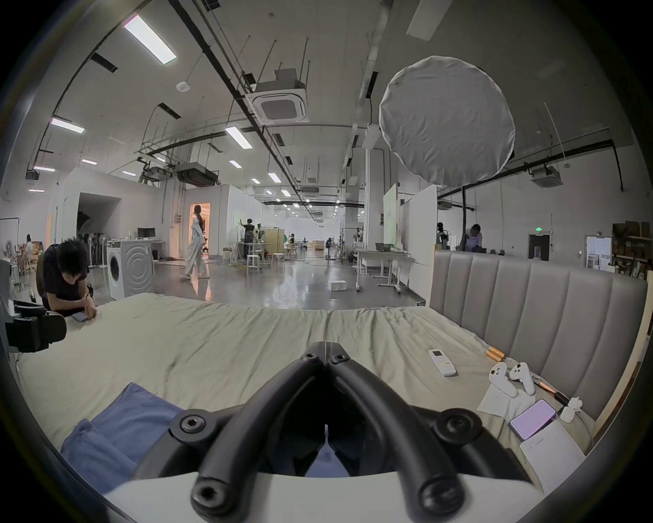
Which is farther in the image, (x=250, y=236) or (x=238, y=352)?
(x=250, y=236)

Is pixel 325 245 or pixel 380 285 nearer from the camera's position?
pixel 380 285

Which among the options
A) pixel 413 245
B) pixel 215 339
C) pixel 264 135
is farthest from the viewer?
pixel 264 135

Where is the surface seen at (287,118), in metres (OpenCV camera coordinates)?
(-0.765, -2.758, 3.019)

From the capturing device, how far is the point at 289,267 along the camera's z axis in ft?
18.42

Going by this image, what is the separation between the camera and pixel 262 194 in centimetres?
762.9

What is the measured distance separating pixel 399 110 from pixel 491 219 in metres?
8.18

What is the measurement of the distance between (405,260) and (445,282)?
290.4 centimetres

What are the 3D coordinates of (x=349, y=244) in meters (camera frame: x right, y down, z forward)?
(0.850, -0.631, 7.204)

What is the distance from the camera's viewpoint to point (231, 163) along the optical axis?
672.6 centimetres

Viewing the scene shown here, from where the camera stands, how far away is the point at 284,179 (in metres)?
7.57

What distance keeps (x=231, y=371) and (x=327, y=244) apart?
663.2 cm

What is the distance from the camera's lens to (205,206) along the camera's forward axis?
21.152 ft

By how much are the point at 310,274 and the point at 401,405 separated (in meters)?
4.82

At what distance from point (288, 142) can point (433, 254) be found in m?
7.30

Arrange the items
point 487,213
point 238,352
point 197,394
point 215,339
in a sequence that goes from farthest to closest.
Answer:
point 487,213 > point 215,339 > point 238,352 > point 197,394

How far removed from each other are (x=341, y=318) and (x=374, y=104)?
4.95 meters

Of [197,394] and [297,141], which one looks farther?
[297,141]

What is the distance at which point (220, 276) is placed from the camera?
160.55 inches

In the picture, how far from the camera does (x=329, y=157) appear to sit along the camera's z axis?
716.0cm

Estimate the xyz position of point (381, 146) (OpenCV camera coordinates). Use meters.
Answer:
(1.847, -3.883, 5.639)

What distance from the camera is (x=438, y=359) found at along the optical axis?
51.3 cm

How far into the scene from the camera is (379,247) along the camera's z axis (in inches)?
147.89
